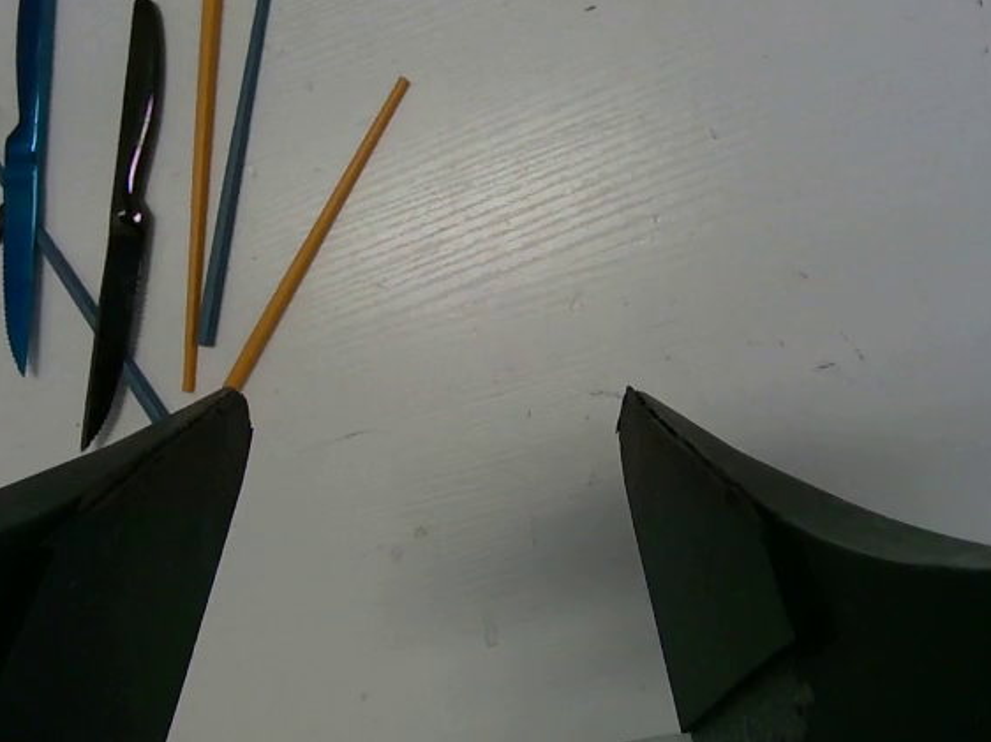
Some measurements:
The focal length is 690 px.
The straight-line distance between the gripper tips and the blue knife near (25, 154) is twelve inches.
